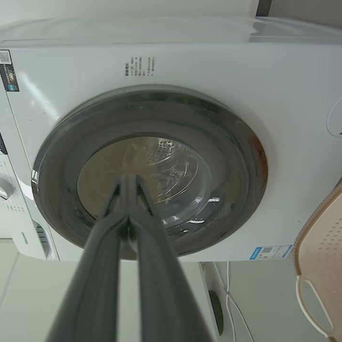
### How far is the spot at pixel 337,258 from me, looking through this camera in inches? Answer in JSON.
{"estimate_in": 22.5}

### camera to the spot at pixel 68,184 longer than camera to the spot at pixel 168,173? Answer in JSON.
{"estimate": false}

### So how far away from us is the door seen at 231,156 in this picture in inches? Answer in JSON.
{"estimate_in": 18.4}

